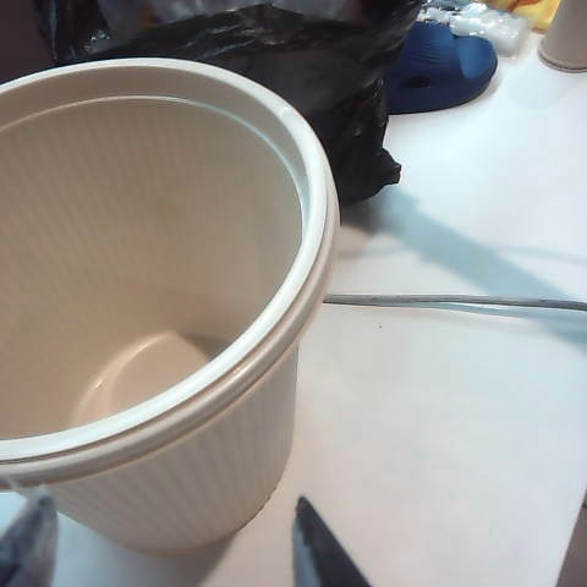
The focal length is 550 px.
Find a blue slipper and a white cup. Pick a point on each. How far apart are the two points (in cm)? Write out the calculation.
Blue slipper: pixel (442, 70), depth ~ 64.5 cm
White cup: pixel (77, 272), depth ~ 41.2 cm
Difference across the image ~ 43.4 cm
Depth difference = 64.5 - 41.2 = 23.3 cm
Straight-line distance = sqrt(difference across the image**2 + depth difference**2) = sqrt(43.4**2 + 23.3**2) = 49.3 cm
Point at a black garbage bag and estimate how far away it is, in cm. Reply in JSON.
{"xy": [325, 61], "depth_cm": 38.1}
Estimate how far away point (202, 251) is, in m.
0.409
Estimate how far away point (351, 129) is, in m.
0.535
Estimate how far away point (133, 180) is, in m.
0.373
